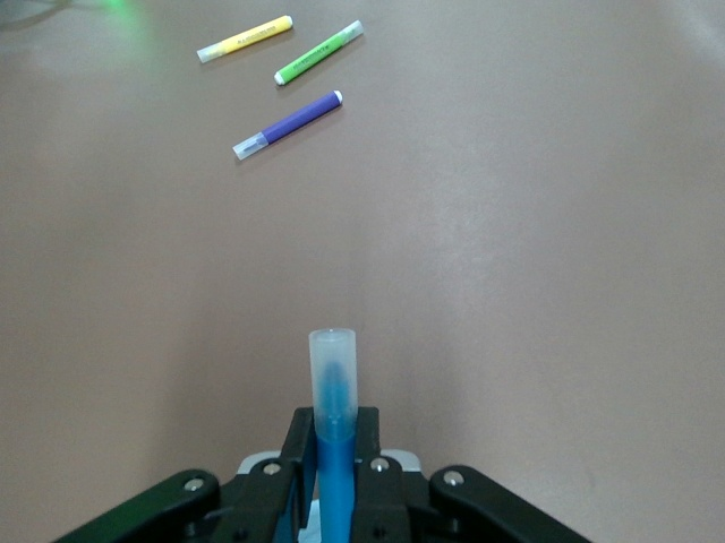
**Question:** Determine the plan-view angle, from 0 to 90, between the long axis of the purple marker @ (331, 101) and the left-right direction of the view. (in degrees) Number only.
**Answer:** 31

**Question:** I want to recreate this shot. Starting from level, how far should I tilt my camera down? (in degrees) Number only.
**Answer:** 57

